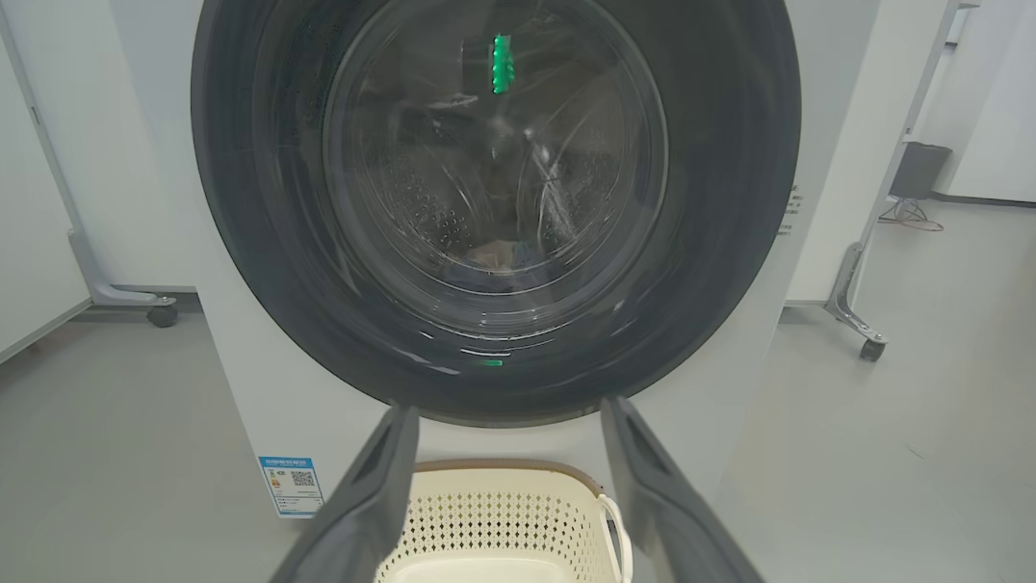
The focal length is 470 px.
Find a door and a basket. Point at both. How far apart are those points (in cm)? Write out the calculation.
Door: at (269, 231), depth ≈ 39.6 cm
Basket: at (500, 528), depth ≈ 57.2 cm
Offset across the image ≈ 37.9 cm
Depth offset = 57.2 - 39.6 = 17.6 cm
Total distance = √(offset across the image² + depth offset²) = √(37.9² + 17.6²) = 41.8 cm
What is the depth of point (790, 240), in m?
0.42
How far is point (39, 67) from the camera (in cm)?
75.1
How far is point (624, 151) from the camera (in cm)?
40.7
